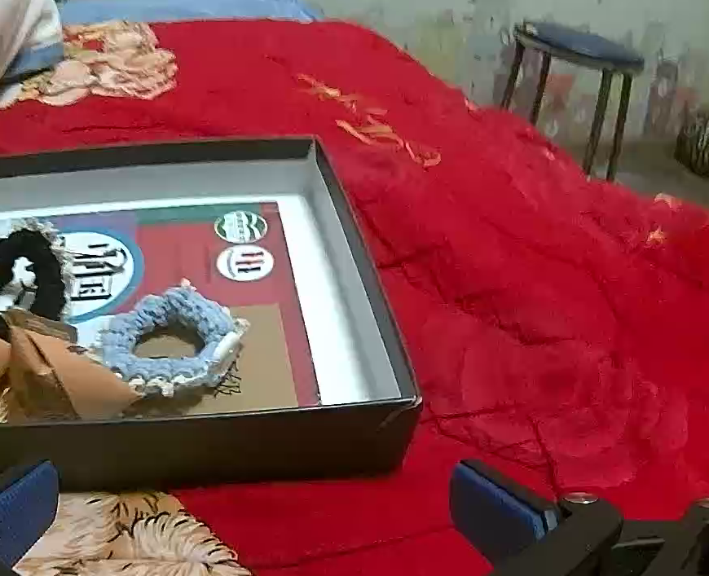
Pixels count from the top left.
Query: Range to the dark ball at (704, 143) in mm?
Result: 1850 mm
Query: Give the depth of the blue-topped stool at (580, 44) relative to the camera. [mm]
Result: 1143 mm
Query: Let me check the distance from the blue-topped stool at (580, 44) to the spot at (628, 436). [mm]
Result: 1132 mm
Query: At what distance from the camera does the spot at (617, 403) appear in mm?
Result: 253 mm
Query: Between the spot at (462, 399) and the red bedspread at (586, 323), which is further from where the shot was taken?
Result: The red bedspread at (586, 323)
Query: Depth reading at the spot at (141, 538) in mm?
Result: 192 mm
